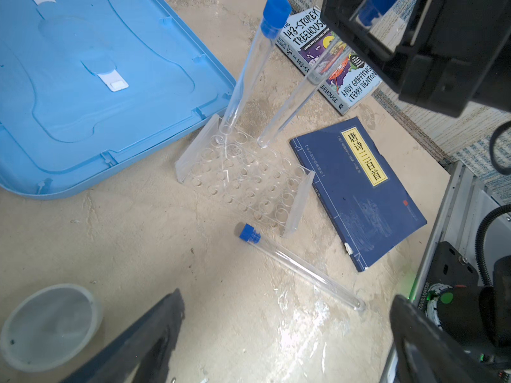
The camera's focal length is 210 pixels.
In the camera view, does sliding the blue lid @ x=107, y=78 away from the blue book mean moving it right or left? left
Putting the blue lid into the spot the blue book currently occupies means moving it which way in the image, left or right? right
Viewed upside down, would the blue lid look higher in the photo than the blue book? no
